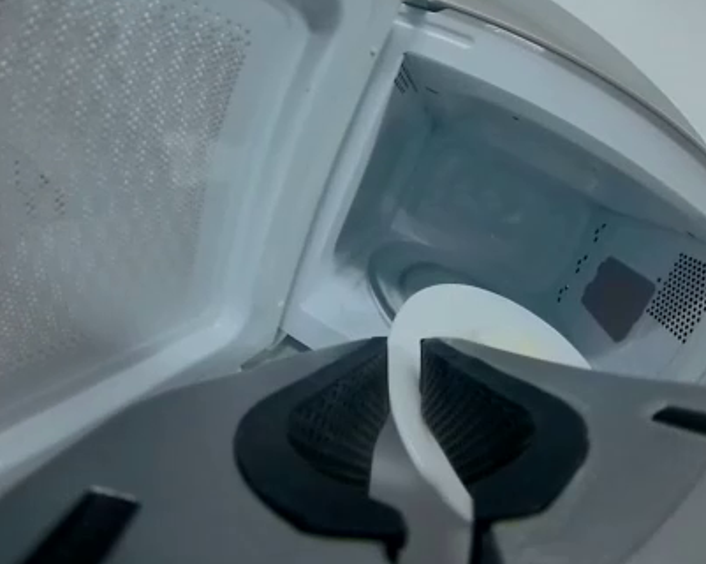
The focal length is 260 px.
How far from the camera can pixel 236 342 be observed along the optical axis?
0.505ft

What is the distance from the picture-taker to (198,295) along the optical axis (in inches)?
4.70

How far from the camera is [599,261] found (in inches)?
10.03

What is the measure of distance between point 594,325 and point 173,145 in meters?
0.376

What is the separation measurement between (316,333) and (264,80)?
161 millimetres

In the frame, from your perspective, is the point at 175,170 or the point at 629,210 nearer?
the point at 175,170

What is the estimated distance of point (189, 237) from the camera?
97 mm

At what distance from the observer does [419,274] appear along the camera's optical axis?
30.7cm

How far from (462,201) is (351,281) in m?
0.233

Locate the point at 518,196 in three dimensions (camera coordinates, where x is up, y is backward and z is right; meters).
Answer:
(0.117, -0.324, 0.240)

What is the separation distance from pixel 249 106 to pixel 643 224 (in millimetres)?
373

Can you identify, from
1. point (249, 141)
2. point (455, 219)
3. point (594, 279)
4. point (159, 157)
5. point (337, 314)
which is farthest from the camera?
point (455, 219)

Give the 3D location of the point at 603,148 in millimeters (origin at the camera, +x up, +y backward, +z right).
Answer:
(62, -88, 128)

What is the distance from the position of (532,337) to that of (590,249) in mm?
258

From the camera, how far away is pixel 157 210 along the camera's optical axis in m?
0.079

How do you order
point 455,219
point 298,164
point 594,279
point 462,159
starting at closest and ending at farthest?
point 298,164 < point 594,279 < point 462,159 < point 455,219

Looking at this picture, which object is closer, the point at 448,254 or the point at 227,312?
the point at 227,312

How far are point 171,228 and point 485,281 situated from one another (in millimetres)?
377

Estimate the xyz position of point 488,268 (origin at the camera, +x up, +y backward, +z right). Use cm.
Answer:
(1.4, -37.8, 20.7)

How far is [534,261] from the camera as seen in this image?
0.353 metres

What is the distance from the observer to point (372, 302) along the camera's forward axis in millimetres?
226

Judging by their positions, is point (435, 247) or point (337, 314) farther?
point (435, 247)

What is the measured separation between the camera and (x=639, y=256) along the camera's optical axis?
0.185m
